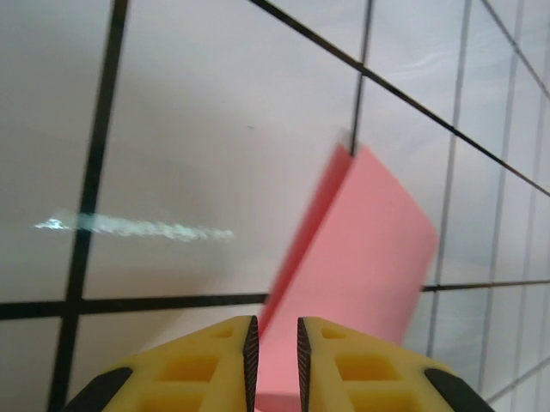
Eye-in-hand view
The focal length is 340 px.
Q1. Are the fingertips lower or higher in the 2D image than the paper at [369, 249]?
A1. lower

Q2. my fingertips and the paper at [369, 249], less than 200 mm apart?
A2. yep

